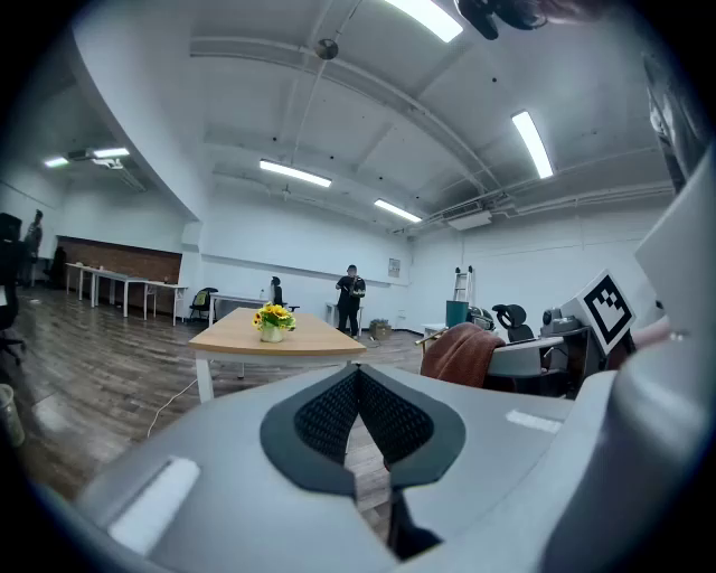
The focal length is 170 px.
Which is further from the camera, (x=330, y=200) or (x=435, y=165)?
(x=330, y=200)

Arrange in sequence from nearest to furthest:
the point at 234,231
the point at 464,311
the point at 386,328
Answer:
the point at 464,311
the point at 234,231
the point at 386,328

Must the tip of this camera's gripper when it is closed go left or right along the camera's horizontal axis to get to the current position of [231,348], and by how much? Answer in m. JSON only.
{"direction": "left", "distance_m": 0.506}

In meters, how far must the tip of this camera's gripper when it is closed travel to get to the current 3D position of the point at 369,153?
3.281

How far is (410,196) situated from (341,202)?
64.15 inches

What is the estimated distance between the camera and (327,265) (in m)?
4.105

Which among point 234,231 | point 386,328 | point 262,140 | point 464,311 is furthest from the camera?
point 386,328

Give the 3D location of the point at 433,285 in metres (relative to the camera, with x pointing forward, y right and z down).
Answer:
(4.397, 2.071, 0.073)

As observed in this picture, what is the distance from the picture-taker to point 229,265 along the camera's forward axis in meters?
3.170

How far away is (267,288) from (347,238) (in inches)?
90.74

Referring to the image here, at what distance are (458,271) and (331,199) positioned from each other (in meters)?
3.490

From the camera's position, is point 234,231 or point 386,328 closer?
point 234,231

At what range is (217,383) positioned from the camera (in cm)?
120.7

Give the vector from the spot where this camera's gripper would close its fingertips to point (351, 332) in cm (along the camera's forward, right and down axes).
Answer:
(354.1, -14.7, 105.3)

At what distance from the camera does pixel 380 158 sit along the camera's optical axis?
103.81 inches

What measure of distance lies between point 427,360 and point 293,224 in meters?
4.124

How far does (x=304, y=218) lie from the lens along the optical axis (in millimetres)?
3813

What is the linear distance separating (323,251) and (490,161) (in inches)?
155.82

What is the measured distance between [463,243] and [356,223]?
2847 millimetres

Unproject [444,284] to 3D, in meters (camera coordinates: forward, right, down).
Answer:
(4.090, 2.247, 0.040)

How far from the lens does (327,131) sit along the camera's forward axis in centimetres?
211.1

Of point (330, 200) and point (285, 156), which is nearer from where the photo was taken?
point (285, 156)

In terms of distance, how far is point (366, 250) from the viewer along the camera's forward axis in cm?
457.0

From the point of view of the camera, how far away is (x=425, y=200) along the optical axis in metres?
3.711

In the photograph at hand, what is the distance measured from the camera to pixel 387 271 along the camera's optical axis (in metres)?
4.897

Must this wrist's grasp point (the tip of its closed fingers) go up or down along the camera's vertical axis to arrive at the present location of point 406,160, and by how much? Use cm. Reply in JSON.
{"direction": "up", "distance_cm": 228.1}

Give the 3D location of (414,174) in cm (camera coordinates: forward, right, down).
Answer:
(290.0, 111.4, -216.3)
